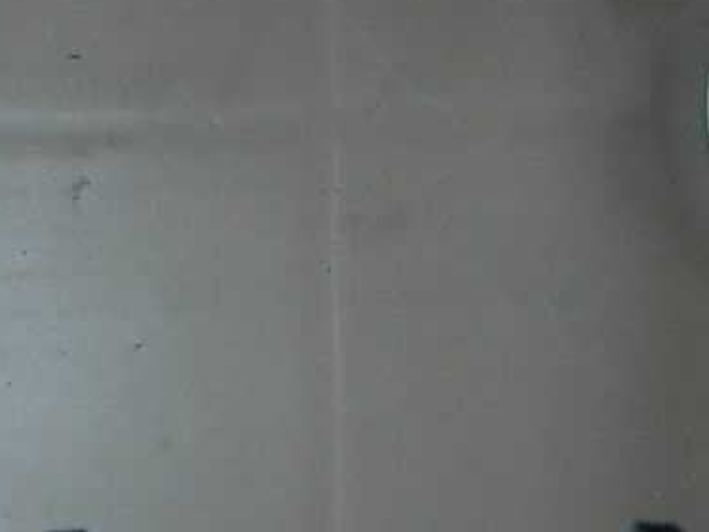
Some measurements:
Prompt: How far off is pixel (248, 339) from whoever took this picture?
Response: 42.9 centimeters.

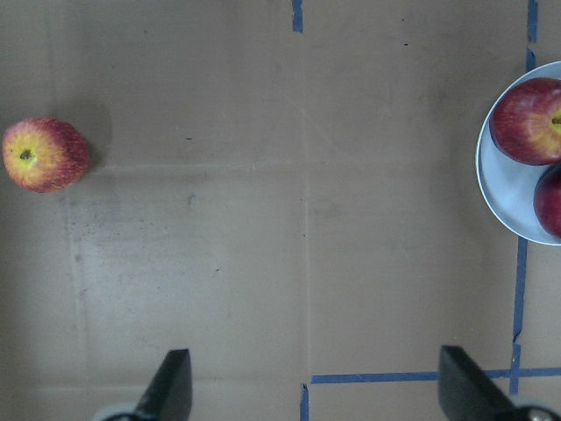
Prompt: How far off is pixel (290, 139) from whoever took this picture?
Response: 41.7 centimeters.

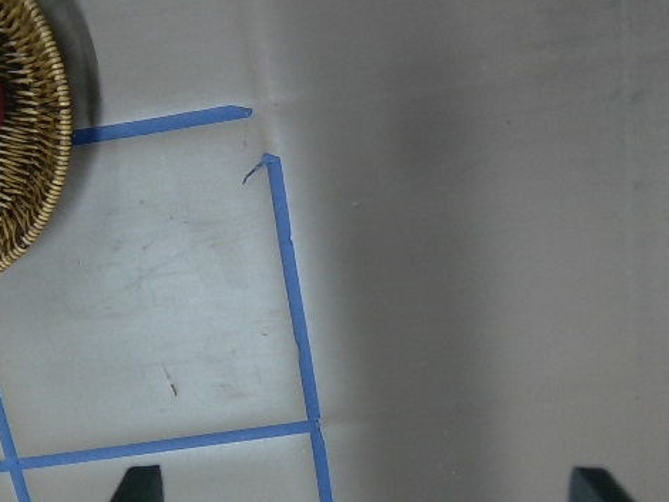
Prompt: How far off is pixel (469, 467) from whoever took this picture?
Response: 51.6 centimeters.

